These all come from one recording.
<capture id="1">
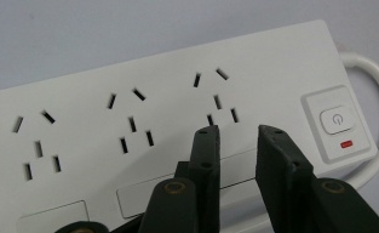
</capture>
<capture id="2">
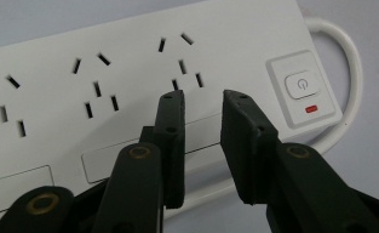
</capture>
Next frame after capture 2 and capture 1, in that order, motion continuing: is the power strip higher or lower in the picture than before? Lower
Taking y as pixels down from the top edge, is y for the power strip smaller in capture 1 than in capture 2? No
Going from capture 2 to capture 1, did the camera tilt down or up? Up
